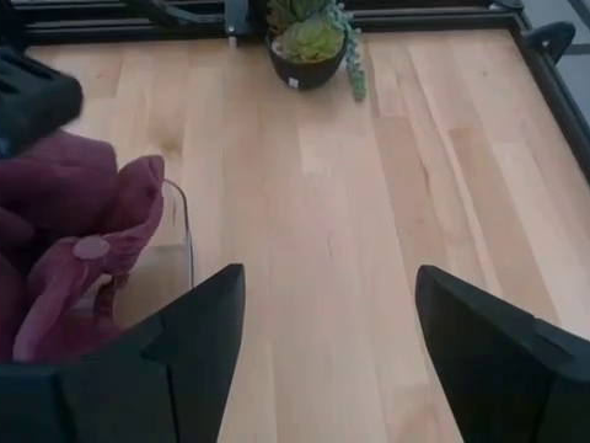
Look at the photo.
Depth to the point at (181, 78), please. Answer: 21.4 inches
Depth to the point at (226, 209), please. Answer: 17.5 inches
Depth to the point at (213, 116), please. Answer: 20.1 inches
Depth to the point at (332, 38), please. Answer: 19.2 inches
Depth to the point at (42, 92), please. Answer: 6.2 inches
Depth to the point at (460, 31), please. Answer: 23.9 inches
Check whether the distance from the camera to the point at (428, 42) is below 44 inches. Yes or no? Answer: yes
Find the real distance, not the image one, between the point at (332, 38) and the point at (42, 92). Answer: 15.7 inches
